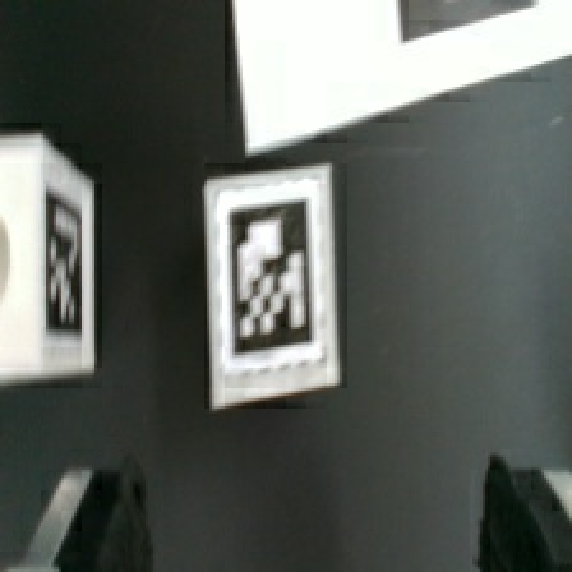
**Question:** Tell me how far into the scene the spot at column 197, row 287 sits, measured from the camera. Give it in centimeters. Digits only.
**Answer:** 12.6

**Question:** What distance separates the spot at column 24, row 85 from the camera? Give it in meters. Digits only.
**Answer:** 0.125

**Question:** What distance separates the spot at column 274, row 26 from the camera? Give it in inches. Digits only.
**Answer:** 5.1

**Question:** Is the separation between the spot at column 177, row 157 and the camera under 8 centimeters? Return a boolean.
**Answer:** False

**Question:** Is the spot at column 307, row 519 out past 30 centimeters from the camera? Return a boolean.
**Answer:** False

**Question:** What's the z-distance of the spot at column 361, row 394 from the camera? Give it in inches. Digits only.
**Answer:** 5.0

